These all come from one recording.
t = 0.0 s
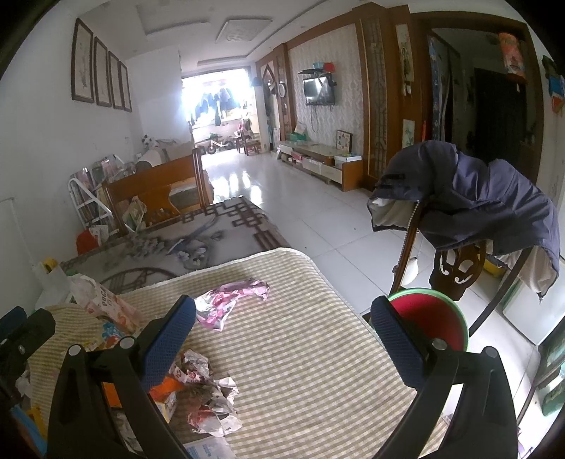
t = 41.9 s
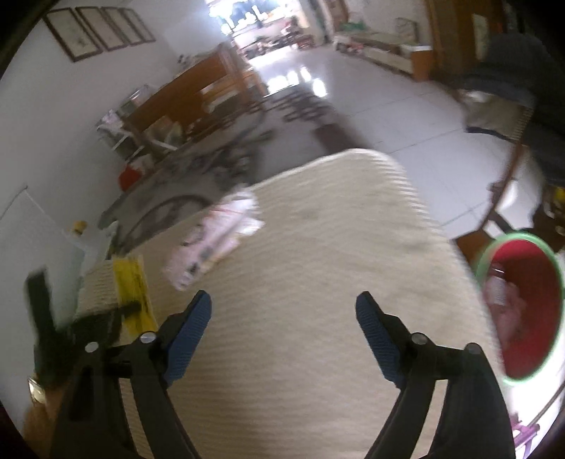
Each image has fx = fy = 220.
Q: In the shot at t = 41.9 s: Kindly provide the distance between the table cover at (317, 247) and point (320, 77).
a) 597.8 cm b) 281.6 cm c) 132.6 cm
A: b
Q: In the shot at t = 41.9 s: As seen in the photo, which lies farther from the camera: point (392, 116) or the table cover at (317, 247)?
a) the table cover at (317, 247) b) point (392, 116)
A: b
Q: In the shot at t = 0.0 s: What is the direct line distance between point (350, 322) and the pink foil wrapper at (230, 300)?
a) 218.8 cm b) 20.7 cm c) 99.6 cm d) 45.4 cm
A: b
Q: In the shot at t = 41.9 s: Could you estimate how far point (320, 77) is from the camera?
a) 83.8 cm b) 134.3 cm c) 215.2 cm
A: c
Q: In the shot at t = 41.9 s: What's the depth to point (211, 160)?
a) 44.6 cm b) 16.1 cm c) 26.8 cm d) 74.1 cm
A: a
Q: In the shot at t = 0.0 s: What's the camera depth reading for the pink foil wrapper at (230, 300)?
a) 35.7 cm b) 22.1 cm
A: a
